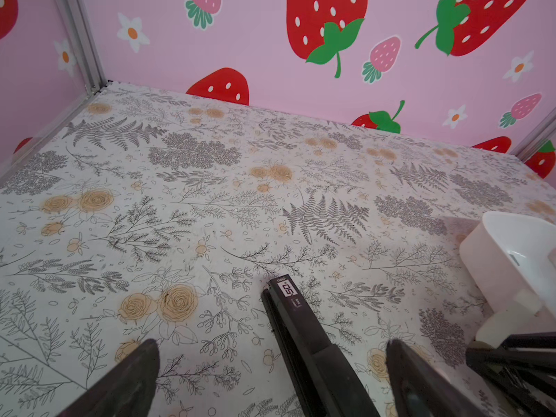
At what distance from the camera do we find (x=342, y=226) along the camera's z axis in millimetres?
367

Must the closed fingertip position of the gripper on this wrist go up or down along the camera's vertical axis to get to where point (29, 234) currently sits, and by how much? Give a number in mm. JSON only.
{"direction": "up", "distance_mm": 27}

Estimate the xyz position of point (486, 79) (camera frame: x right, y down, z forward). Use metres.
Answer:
(0.526, -0.304, 0.613)

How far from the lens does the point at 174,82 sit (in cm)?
57.5

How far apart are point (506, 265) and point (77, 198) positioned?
562mm

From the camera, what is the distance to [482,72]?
1.977 feet

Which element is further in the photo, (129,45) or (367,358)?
(129,45)

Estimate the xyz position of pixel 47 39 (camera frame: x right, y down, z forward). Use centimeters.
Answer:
(-42.1, -28.8, 43.0)

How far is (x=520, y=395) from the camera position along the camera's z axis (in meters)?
0.19

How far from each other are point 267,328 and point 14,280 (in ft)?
0.84

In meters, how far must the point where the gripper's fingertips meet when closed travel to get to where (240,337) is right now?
0.16

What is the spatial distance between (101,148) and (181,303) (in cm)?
29.2

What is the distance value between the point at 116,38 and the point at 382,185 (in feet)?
2.07

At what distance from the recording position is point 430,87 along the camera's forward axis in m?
0.62

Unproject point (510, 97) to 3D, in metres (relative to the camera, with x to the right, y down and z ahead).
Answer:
(0.620, -0.276, 0.646)

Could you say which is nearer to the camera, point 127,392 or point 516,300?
point 127,392

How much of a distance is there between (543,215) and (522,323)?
507 millimetres

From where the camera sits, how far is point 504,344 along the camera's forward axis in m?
0.21

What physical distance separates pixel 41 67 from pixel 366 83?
67.5 cm

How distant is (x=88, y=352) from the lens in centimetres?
19.8

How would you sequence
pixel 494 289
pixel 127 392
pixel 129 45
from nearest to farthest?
1. pixel 127 392
2. pixel 494 289
3. pixel 129 45

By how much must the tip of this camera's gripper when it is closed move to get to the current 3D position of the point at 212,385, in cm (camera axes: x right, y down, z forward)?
(-5.6, 9.3, 10.9)

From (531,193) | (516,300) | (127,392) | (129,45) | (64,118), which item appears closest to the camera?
(127,392)

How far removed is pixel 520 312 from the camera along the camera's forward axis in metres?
0.19

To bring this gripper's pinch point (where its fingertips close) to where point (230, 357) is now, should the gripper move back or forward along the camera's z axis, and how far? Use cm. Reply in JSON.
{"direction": "forward", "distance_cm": 12.6}

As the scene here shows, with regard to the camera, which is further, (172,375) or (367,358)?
(367,358)

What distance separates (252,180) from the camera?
396 mm
